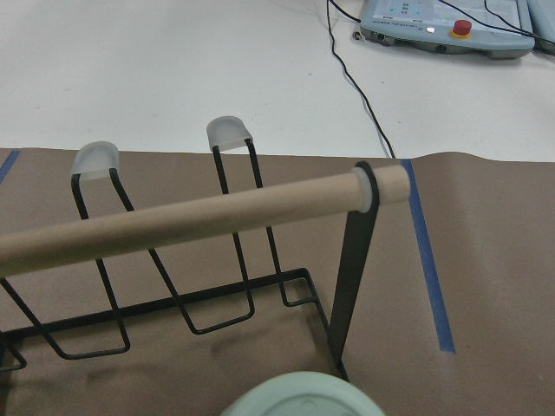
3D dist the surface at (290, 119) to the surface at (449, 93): 267 mm
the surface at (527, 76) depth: 679 mm
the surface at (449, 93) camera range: 653 mm
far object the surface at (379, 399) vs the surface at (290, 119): the surface at (290, 119)
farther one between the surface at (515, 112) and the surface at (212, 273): the surface at (515, 112)
